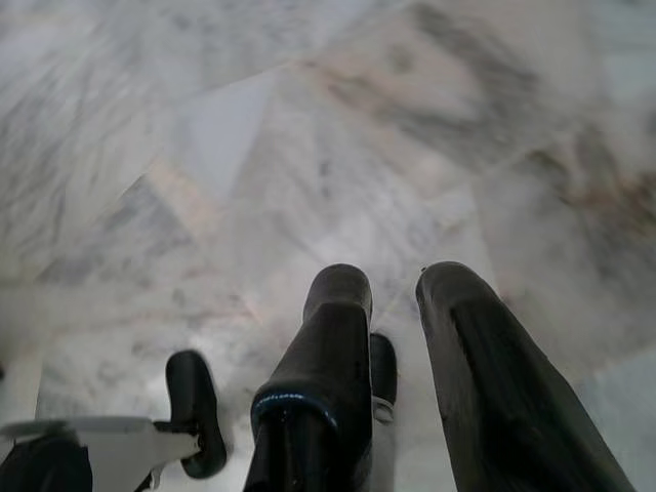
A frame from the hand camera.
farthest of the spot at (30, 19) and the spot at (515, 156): the spot at (30, 19)
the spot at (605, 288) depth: 57.6 cm
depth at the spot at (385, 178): 64.7 cm
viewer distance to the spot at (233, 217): 68.5 cm
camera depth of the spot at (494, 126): 62.5 cm
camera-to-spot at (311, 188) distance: 66.8 cm
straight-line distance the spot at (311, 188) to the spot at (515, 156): 31.5 cm
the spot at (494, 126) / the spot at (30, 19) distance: 95.2 cm
